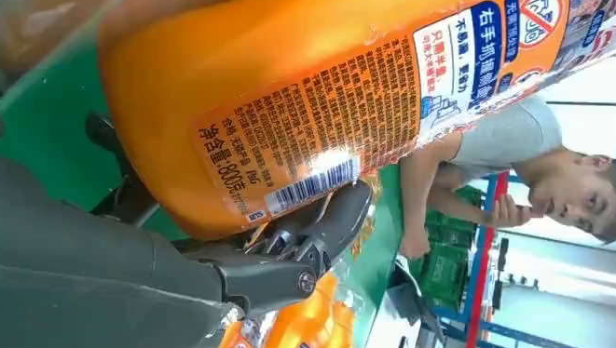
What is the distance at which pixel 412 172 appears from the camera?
868mm

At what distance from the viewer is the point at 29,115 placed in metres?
0.211

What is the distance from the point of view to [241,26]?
12.8cm

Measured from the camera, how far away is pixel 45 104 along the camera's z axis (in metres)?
0.217

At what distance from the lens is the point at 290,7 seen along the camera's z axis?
0.129 m

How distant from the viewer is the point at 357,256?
71.6cm

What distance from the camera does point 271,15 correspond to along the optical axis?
0.129 metres
